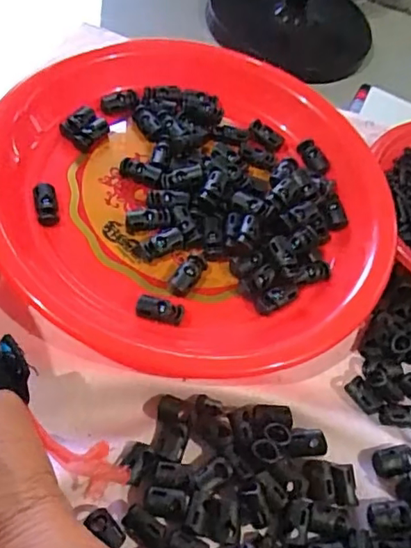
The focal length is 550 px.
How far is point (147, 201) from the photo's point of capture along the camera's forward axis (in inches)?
13.75

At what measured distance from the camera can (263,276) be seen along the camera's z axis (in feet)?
1.105

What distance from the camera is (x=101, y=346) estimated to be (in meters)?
0.294

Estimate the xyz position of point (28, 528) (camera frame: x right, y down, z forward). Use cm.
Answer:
(-6.0, 8.7, 17.8)

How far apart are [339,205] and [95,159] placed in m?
0.165

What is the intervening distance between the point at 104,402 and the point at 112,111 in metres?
0.213

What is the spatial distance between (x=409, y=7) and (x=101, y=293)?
138.7 cm

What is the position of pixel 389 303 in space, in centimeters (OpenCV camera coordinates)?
(11.2, 1.9, 35.1)

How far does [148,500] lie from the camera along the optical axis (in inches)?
10.17

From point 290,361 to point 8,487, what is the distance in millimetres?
163

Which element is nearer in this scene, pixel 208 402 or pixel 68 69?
pixel 208 402

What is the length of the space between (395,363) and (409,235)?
9.5 centimetres

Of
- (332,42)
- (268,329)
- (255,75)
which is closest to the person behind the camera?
(268,329)

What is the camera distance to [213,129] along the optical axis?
39.0 cm

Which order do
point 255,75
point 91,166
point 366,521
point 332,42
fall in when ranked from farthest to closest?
point 332,42
point 255,75
point 91,166
point 366,521

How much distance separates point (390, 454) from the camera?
0.959ft

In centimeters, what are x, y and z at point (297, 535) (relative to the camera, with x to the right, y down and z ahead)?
(4.4, 12.6, 26.6)

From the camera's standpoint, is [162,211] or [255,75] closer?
[162,211]

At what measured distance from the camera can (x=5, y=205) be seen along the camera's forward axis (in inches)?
12.51

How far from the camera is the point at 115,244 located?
0.333m

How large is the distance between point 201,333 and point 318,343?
6.5 centimetres

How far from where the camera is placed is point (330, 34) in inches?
50.62
